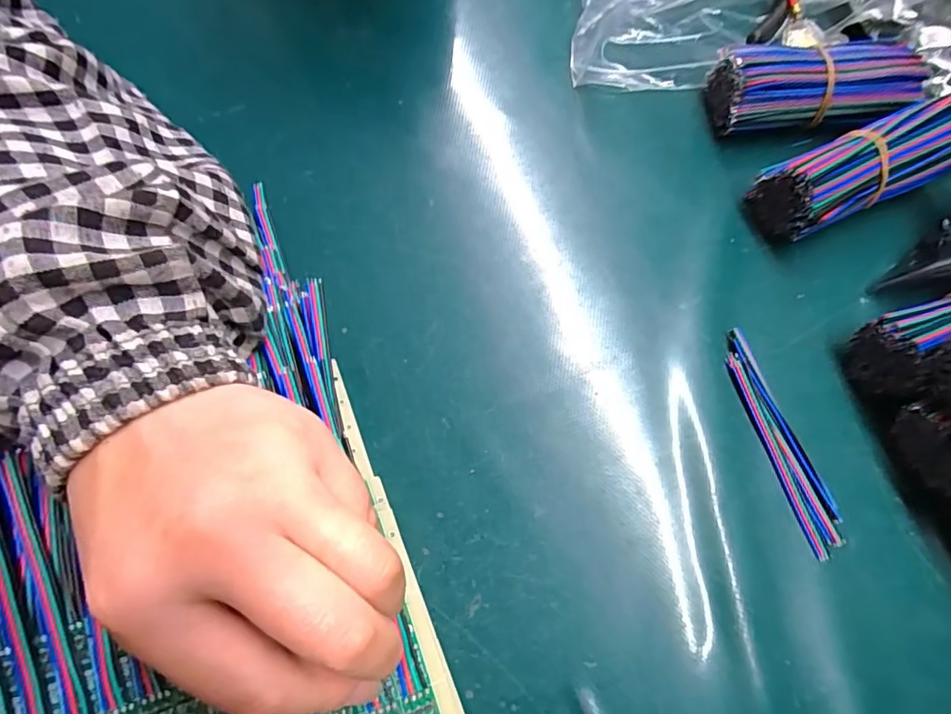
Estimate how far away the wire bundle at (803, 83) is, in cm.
28.1
